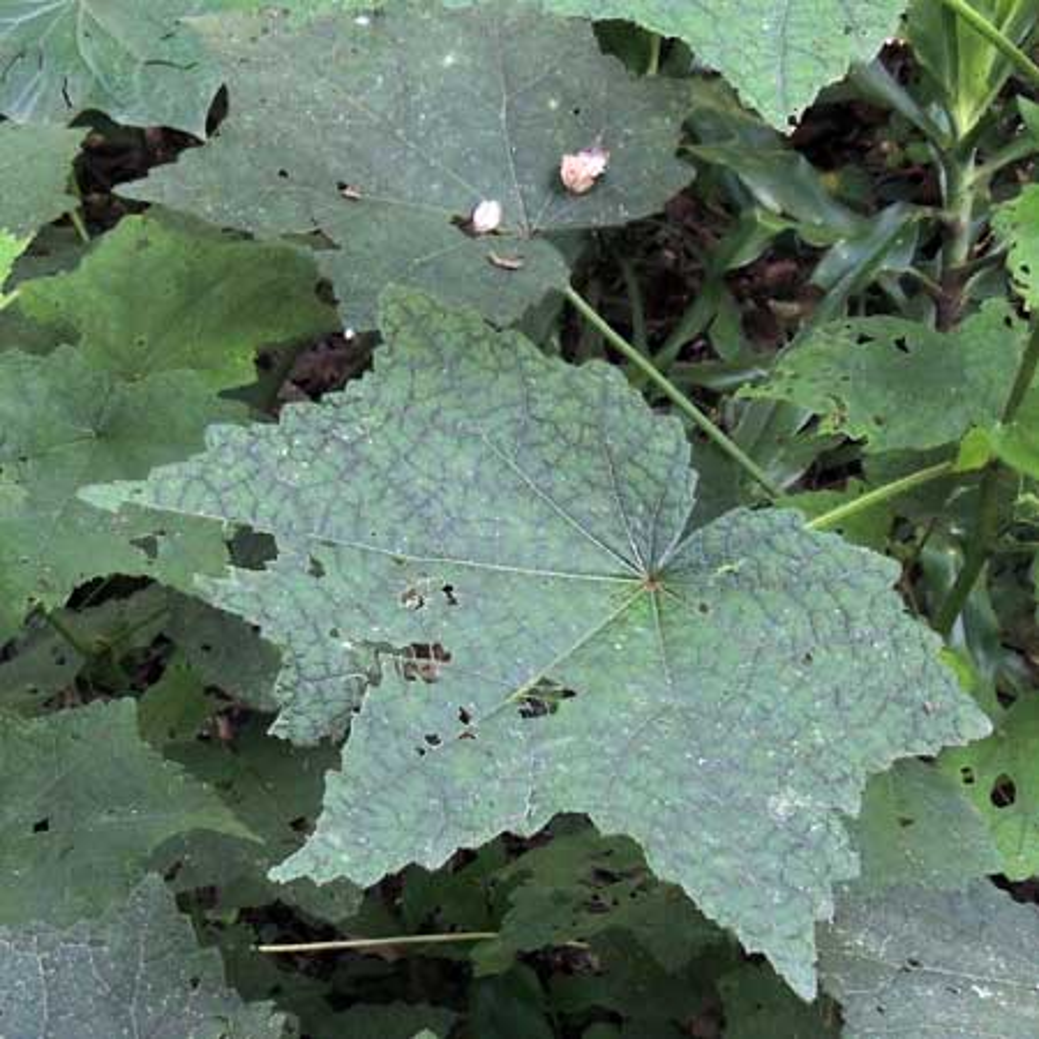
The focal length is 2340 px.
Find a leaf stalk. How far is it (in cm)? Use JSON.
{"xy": [673, 393], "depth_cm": 55.9}
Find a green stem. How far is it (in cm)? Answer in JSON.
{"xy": [377, 943], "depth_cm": 57.0}
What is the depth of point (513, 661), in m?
0.46
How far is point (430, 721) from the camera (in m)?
0.45
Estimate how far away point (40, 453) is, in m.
0.56
